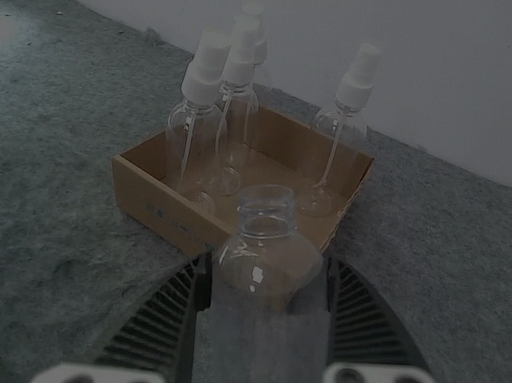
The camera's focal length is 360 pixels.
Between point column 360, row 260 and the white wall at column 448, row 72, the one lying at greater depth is the white wall at column 448, row 72.
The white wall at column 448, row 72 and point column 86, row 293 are 0.407 m apart.
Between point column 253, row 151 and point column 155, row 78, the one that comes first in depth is point column 253, row 151.
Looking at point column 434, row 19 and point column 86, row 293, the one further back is point column 434, row 19.
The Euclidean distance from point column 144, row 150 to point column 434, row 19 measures 0.323 m.
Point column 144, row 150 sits 0.285 m from the camera.
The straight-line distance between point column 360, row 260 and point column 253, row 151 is 0.157 m.
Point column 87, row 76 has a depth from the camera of 0.419 m.
